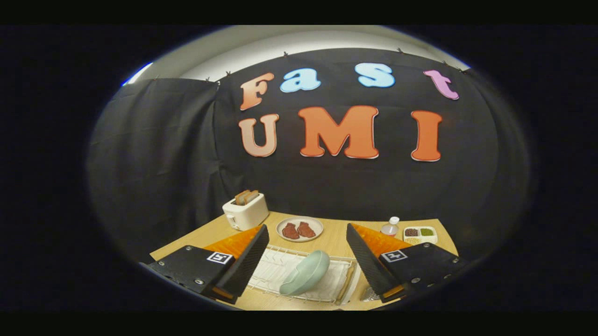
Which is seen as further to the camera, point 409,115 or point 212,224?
point 212,224

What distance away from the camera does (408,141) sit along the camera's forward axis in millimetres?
514

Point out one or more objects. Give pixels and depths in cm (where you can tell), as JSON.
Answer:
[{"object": "white wire dish rack", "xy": [276, 262]}, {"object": "bench", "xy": [334, 242], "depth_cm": 52.0}]

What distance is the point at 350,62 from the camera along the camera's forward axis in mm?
491

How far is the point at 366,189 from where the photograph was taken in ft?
2.061

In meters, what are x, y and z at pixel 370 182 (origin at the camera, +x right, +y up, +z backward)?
(0.290, -0.040, -0.613)

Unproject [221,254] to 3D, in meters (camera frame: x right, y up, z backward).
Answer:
(-0.047, -0.053, -0.068)

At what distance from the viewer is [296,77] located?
1.990 ft

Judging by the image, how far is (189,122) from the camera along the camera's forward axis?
0.713 meters

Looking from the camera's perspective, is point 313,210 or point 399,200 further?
point 313,210

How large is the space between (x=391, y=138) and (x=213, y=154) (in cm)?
103.0

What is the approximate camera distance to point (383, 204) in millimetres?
606

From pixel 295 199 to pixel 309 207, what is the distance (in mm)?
88

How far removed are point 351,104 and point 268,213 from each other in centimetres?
66.7

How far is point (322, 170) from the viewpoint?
686 millimetres

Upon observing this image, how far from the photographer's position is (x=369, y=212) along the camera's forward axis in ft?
2.097

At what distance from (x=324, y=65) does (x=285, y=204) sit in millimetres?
852

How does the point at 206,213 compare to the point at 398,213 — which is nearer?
the point at 398,213
